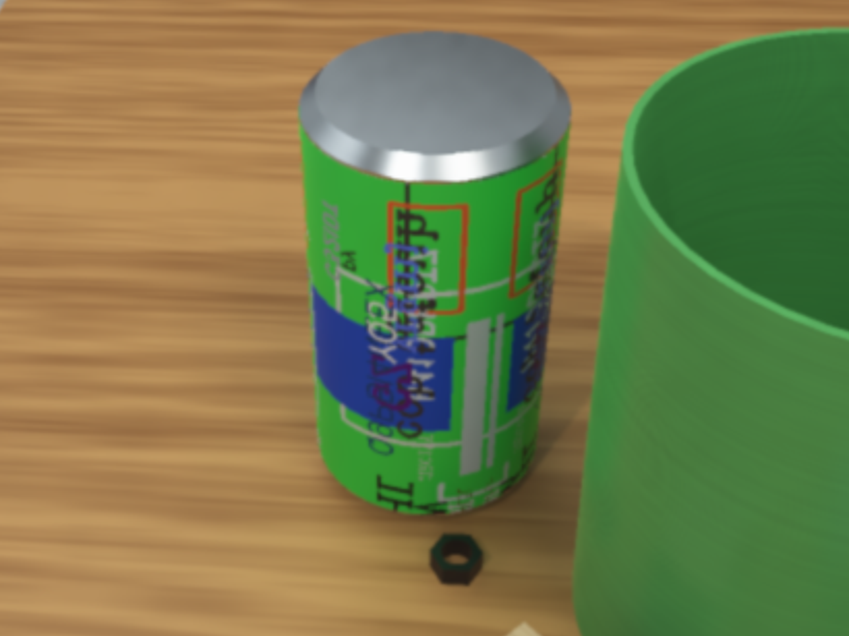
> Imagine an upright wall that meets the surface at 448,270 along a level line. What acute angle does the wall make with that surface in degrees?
0
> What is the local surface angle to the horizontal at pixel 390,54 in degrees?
0
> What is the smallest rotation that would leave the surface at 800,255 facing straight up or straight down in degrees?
89
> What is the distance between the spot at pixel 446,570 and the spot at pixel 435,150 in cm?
12
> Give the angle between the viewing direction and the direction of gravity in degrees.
50
